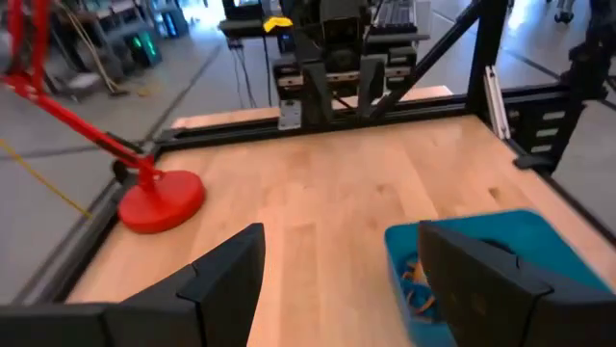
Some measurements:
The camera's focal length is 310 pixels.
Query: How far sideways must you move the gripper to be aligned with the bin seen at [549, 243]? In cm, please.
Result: right 25.0
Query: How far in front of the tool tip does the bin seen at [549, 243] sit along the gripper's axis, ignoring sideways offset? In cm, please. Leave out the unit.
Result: 19.7
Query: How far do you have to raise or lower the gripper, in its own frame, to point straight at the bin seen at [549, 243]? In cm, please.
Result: down 12.8
